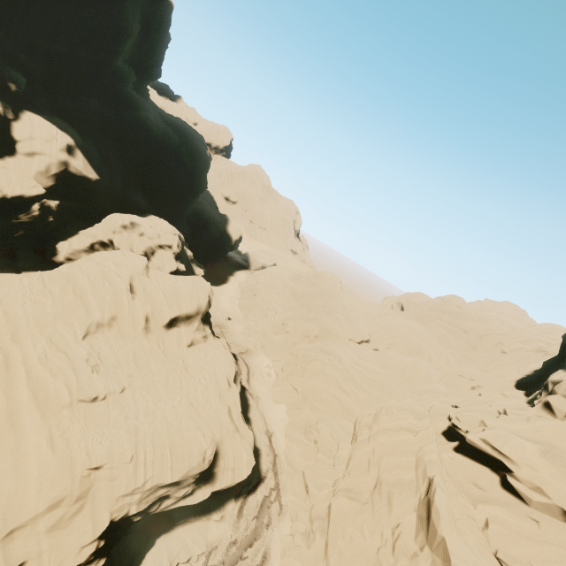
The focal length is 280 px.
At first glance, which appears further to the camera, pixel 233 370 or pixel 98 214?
pixel 98 214

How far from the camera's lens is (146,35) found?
49.1 meters

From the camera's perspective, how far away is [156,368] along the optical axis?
23.4m

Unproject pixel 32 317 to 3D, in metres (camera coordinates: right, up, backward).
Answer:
(-18.26, -2.48, -20.61)

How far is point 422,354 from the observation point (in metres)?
42.6

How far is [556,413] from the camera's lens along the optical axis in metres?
12.9

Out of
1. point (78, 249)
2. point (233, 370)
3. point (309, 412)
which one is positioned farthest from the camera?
point (78, 249)

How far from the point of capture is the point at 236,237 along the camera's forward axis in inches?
2977

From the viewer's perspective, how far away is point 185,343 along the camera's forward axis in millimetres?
27953

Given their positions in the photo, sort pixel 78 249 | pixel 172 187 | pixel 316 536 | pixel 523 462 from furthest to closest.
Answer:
pixel 172 187, pixel 78 249, pixel 316 536, pixel 523 462

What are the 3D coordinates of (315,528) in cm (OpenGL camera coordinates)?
(183, -1388, -1600)

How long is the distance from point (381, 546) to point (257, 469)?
18.0 metres

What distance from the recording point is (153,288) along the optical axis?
27.8 m

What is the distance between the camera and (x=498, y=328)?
1709 inches

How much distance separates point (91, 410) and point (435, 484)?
740 inches

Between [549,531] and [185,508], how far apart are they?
74.0 feet

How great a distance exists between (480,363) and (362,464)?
35.2 metres

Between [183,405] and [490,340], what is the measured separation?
147 ft

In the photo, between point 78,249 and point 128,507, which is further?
point 78,249

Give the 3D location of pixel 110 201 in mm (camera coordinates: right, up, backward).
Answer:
(-28199, 13342, -46156)

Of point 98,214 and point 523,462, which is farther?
point 98,214

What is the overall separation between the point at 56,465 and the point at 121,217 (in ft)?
108

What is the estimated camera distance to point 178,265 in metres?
47.3
